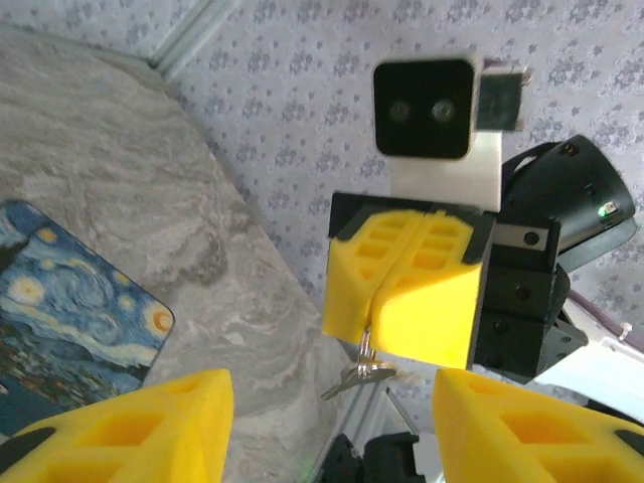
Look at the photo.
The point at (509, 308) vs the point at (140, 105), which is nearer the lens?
point at (509, 308)
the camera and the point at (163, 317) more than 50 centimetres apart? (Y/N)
N.
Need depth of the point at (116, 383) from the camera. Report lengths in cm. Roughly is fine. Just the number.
31
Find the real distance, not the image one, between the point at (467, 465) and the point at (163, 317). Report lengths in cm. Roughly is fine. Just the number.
35
